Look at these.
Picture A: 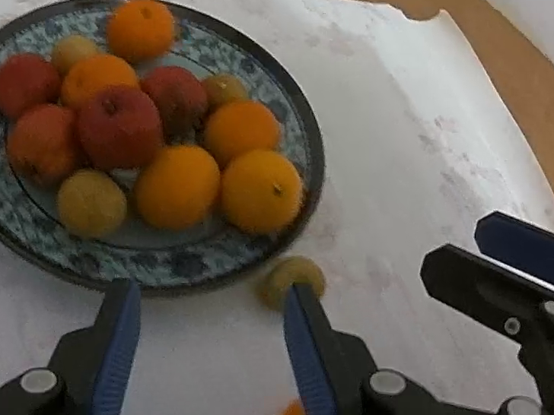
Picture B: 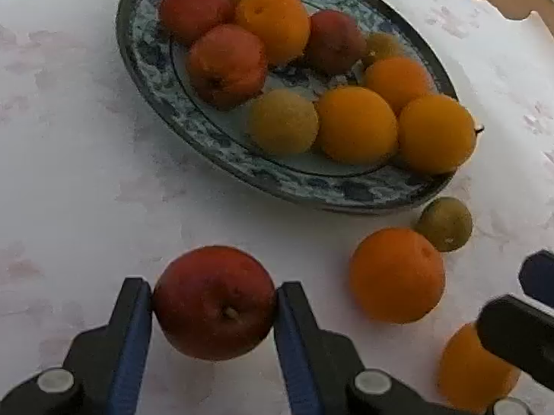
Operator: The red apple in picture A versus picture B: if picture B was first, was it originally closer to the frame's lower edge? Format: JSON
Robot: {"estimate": "yes"}
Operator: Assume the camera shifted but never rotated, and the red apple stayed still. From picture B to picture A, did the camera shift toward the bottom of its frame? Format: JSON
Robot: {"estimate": "yes"}
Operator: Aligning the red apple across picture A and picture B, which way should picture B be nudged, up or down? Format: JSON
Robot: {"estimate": "up"}
